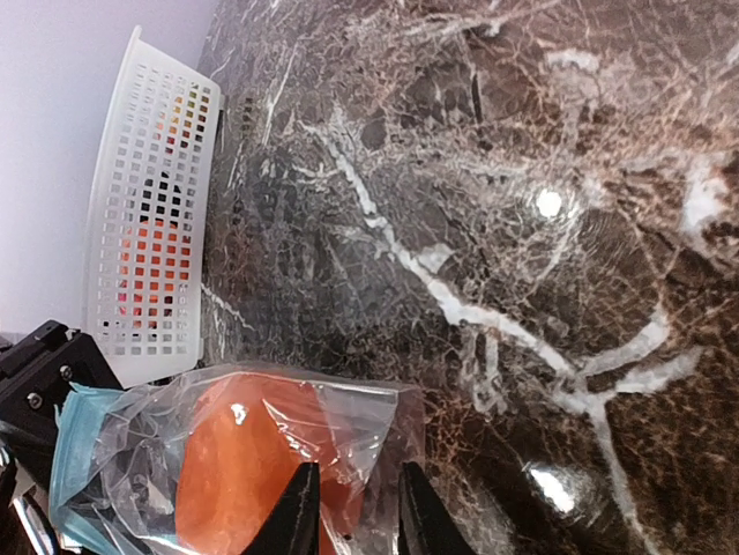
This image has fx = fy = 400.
Q1. What is the distance between the spot at pixel (478, 483) and the spot at pixel (118, 303), measured point to point? Report lengths in inches. Round it. Leave out the unit.
A1. 11

Q2. How far from the camera would you say the spot at pixel (118, 303) is? Report lengths in inches. Round it. Leave out the unit.
A2. 10

Q3. what is distance of the spot at pixel (313, 361) to the camera
Report lengths in inches. Round it. Leave out the unit.
A3. 7

